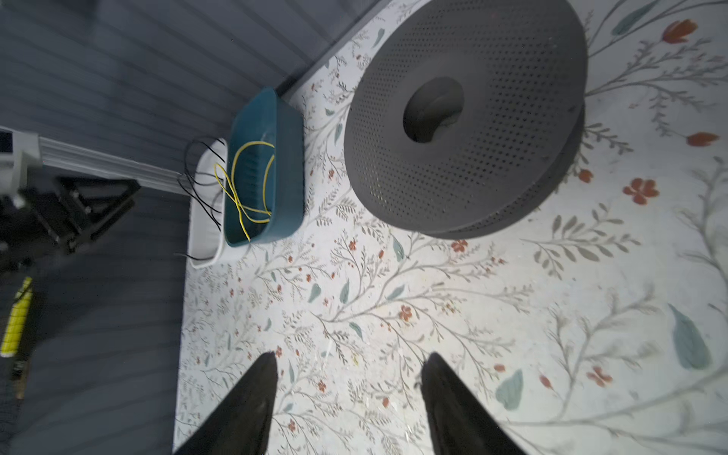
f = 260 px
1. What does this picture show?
A gripper reaches over a white cloth with a leafy, floral print, where a large dark round object with a hole in it sits near a blue-green bin and a white container holding thin black and yellow strands.
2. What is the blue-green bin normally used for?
Holding and storing small items
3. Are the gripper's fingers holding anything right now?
No, there is nothing between the gripper's fingers.
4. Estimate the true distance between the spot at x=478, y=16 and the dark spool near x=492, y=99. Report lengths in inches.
2.7 inches
